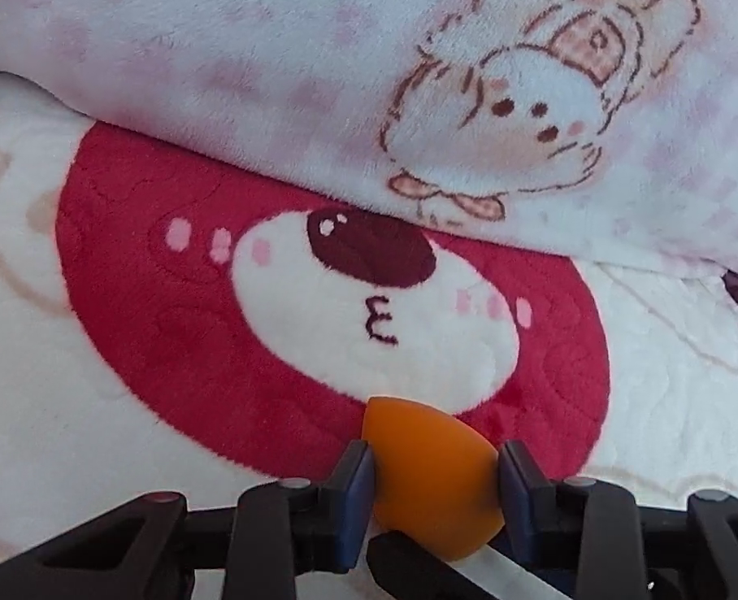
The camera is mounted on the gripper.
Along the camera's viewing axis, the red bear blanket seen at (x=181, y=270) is eighteen centimetres out.
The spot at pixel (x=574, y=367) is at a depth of twenty-four centimetres.
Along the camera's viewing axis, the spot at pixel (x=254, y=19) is sixteen centimetres out.
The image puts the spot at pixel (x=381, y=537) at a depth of fifteen centimetres.
